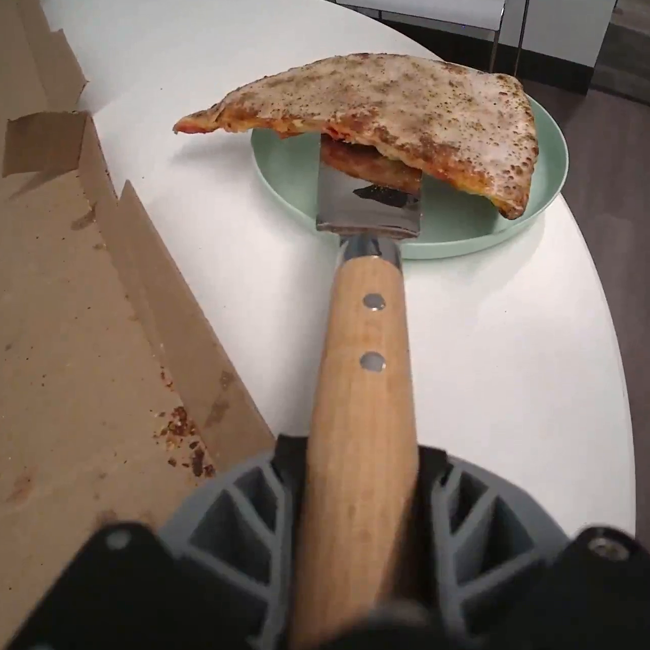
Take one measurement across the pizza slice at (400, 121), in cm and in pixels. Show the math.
Actual size ≈ 15.9 cm
Opposite edges: (245, 85), (538, 154)
Size in pixels = sqrt((538 - 245)^2 + (154 - 85)^2) = 301 px
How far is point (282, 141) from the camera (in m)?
0.303
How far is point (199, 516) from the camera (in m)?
0.087
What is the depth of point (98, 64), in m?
0.380
